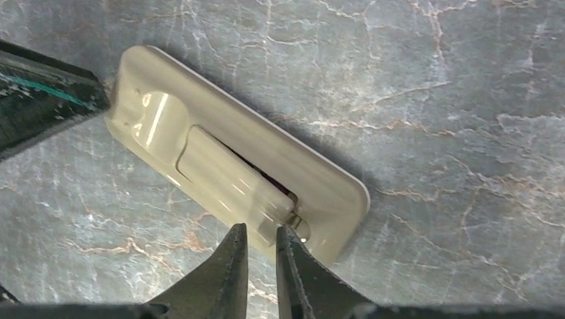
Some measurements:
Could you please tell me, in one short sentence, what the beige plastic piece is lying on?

The beige plastic piece is lying on a grey, marble-patterned surface.

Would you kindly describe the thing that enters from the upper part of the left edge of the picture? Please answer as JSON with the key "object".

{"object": "dark, elongated item with a thin teal line along it"}

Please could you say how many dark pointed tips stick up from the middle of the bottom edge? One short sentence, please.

There are two dark pointed tips.

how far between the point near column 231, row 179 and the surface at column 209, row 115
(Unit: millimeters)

29

